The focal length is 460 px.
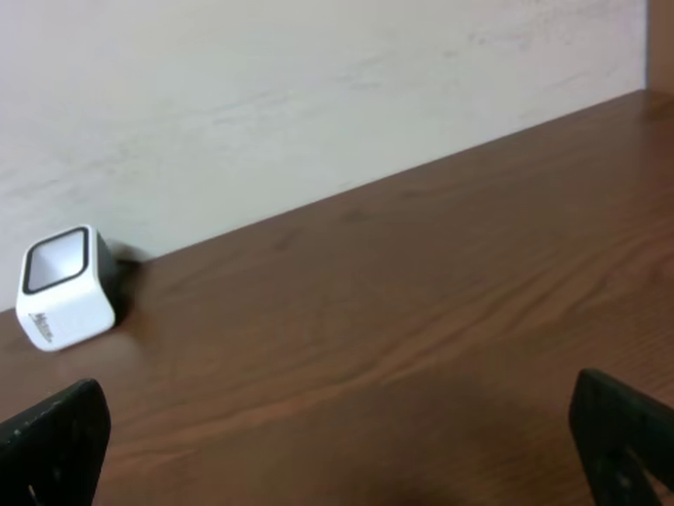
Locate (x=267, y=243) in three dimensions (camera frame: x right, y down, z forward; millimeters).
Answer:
(-83, -11, 547)

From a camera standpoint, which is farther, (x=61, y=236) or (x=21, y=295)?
(x=61, y=236)

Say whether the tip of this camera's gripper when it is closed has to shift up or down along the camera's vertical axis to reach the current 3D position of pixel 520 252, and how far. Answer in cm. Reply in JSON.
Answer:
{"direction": "up", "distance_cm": 3.5}

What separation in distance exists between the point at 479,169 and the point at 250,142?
0.28 metres

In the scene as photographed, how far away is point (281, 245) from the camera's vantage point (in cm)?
53.2

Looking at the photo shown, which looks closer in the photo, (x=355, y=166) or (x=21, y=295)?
(x=21, y=295)

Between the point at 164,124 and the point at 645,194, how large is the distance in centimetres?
50.6

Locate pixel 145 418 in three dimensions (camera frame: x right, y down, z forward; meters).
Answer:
(-0.152, 0.130, 0.357)

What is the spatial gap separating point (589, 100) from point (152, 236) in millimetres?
607

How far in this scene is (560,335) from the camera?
308mm

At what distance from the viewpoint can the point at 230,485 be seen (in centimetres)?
28.4

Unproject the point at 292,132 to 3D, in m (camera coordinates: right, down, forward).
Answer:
(-0.055, -0.148, 0.560)

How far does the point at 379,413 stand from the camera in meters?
0.30

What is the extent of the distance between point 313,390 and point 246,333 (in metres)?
0.11

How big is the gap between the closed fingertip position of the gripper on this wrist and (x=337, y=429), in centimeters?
21.7

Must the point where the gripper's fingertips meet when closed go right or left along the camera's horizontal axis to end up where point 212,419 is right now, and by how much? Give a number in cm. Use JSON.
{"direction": "left", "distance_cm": 9.1}

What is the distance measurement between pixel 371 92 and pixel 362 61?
3.7 cm

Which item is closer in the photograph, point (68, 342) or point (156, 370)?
point (156, 370)

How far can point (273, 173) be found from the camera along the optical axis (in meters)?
0.58

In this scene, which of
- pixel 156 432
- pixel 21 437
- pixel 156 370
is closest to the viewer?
pixel 21 437

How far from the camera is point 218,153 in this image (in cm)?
55.7

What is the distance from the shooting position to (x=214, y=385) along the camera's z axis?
366 millimetres

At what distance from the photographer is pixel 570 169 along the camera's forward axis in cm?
48.9

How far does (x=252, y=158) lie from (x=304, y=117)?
3.22 inches

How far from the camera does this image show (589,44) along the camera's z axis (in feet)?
1.88

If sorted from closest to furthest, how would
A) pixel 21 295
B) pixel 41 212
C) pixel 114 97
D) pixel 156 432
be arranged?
pixel 156 432, pixel 21 295, pixel 114 97, pixel 41 212

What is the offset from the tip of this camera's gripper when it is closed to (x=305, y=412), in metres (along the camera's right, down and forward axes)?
(-0.021, 0.076, 0.220)
